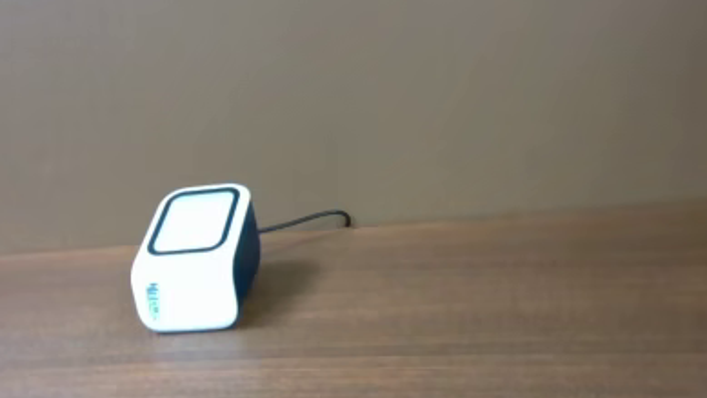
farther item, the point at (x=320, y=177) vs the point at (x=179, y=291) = The point at (x=320, y=177)
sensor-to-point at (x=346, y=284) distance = 533 millimeters
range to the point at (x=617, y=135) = 569 millimeters
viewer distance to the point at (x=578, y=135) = 574 millimeters
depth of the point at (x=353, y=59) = 577 millimeters
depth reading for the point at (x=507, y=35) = 548 millimeters
